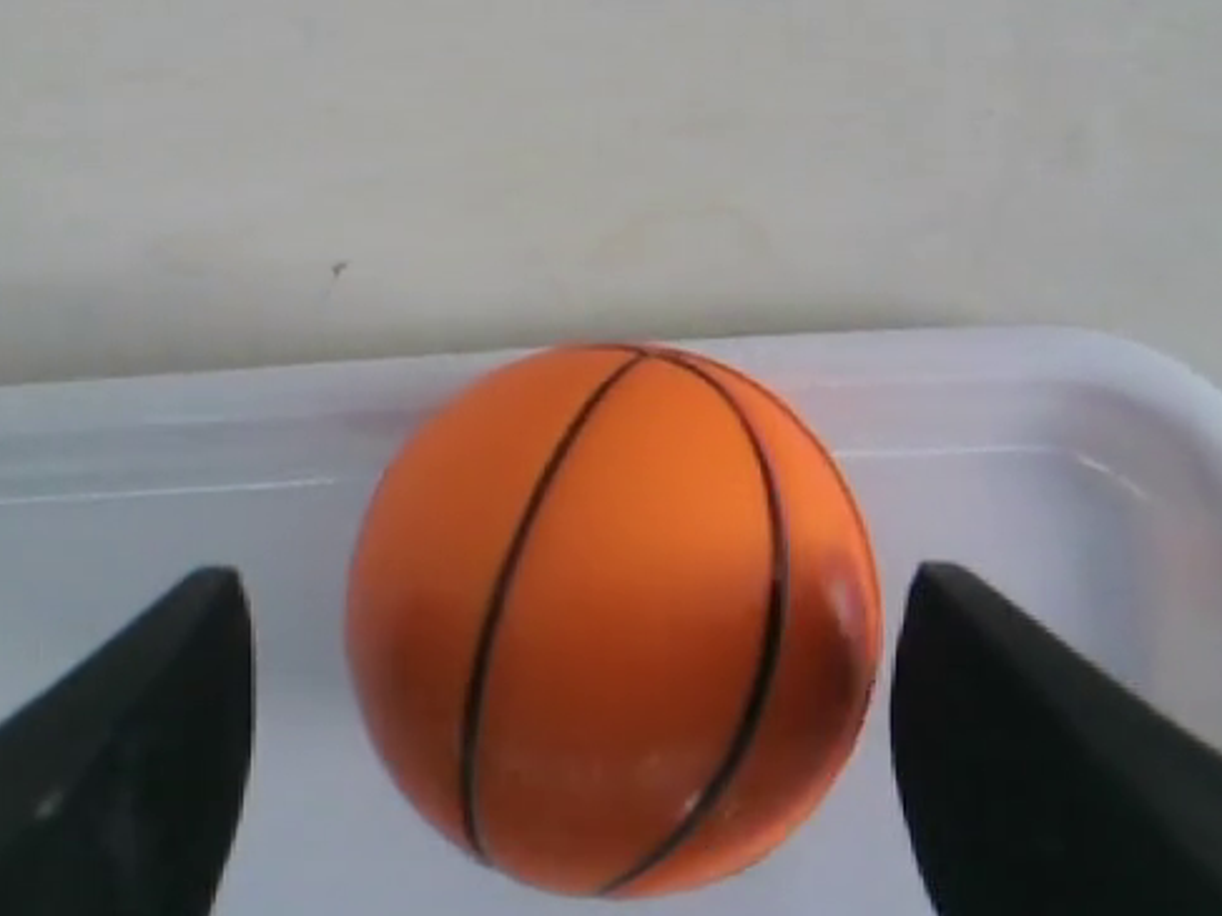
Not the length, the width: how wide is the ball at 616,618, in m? 0.054 m
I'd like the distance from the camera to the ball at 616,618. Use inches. 4.4 in
